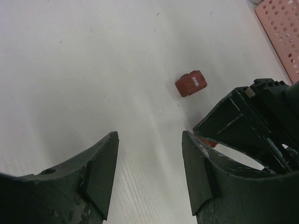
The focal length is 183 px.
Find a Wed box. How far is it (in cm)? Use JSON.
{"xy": [190, 84], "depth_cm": 25.3}
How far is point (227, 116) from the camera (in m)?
0.193
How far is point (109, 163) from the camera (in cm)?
11.6
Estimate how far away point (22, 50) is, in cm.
18.8
